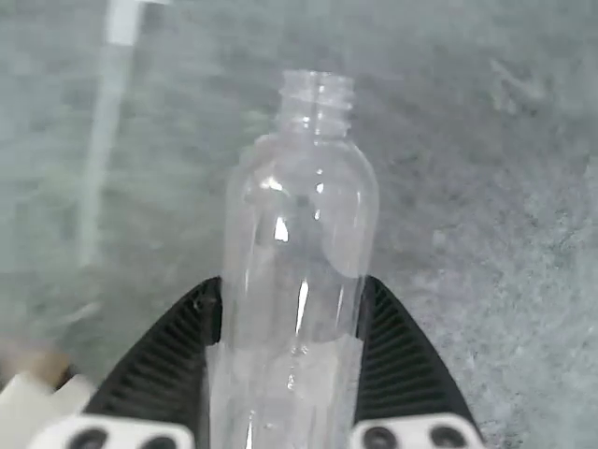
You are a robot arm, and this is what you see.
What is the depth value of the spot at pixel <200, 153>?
The spot at pixel <200, 153> sits about 19.5 cm away.

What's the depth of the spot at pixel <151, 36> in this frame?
17.9 cm, roughly.

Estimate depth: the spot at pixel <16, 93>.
Its depth is about 18.2 cm.

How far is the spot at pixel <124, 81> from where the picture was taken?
Its depth is about 18.3 cm.

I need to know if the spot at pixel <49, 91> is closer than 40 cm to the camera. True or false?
true

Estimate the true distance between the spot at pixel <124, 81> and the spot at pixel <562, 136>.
Roughly 20.4 cm in a straight line.

